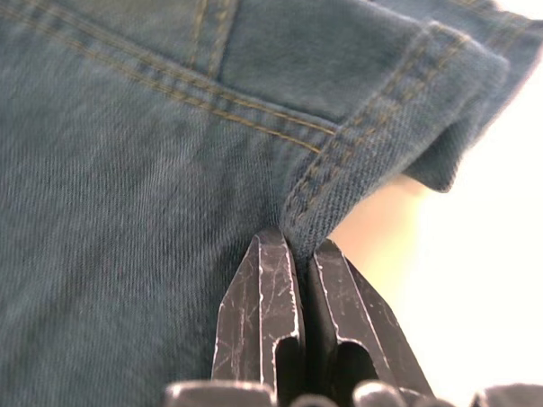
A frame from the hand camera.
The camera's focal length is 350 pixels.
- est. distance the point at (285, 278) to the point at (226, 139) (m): 0.05
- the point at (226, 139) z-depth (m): 0.11
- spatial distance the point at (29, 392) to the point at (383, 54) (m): 0.13
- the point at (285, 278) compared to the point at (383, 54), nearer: point at (285, 278)
